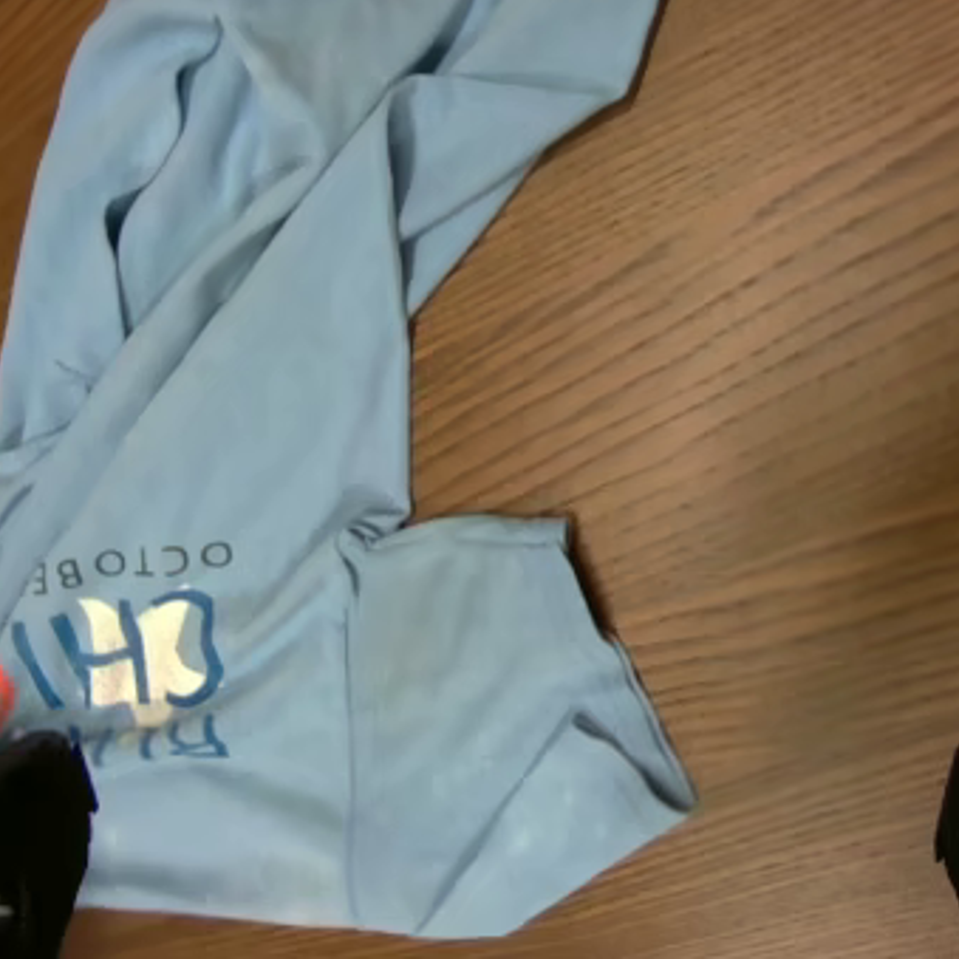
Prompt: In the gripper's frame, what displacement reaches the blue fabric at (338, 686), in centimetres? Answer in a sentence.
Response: Move the gripper 7.9 centimetres to the left, 18.9 centimetres down and 24.7 centimetres forward.

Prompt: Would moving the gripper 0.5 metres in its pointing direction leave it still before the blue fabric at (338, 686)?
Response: nope

